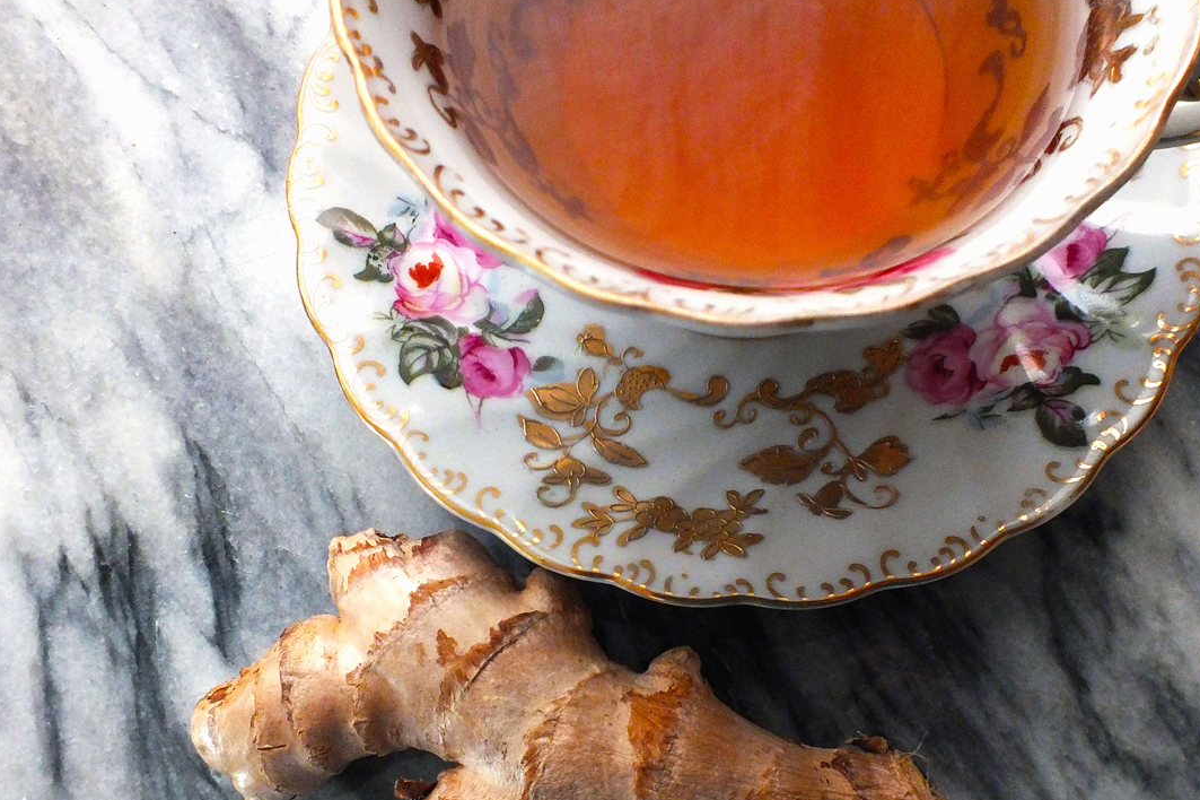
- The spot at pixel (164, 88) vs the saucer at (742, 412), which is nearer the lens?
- the saucer at (742, 412)
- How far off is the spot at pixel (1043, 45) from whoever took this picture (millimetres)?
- 194 mm
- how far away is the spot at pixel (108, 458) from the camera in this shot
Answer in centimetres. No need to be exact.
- 24 cm
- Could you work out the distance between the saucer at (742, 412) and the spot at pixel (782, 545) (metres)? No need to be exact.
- 0.02 m
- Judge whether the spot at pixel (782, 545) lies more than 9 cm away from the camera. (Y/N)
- Y
